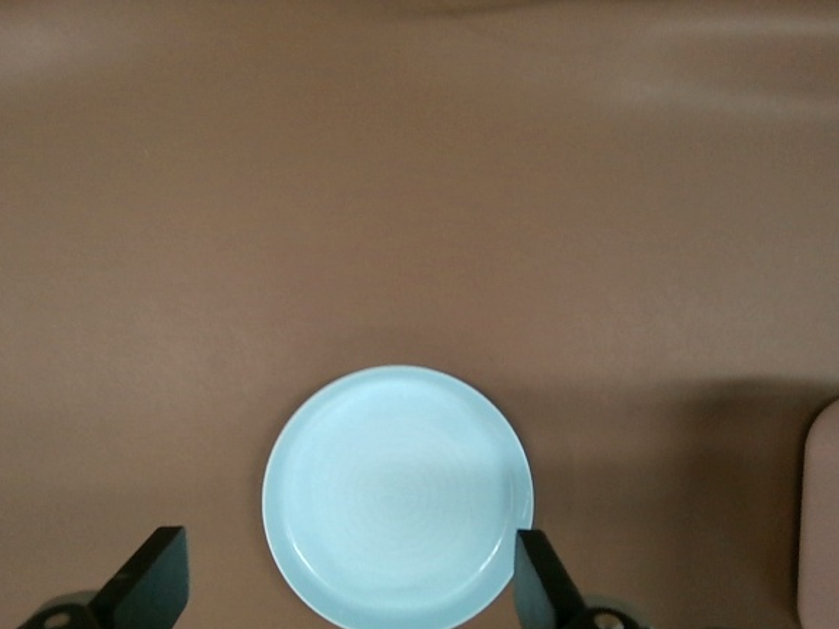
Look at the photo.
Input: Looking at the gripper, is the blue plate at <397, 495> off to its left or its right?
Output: Right.
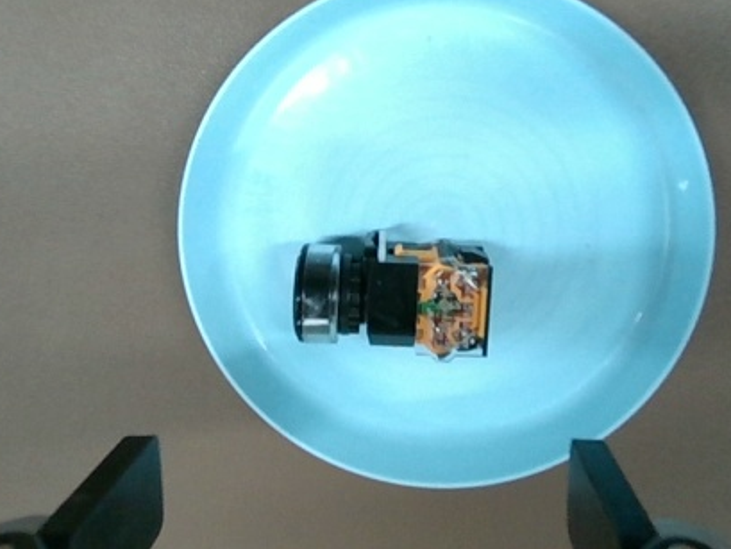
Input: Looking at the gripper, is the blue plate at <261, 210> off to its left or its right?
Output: Left.
